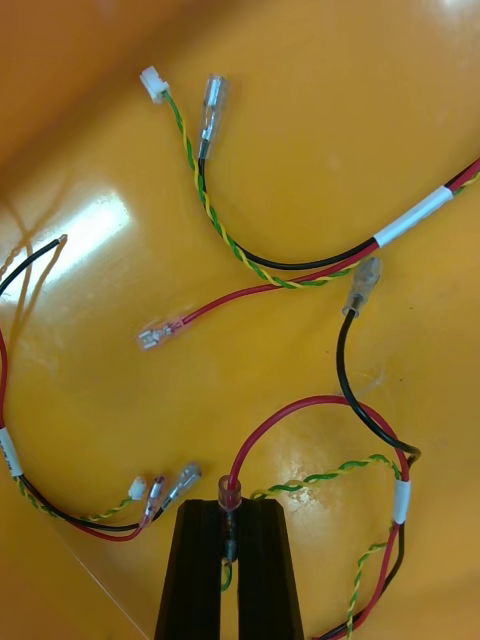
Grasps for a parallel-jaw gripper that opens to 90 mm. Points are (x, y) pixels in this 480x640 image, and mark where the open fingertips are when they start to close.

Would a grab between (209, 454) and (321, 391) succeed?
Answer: Yes

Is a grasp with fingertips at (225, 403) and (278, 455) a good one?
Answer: Yes

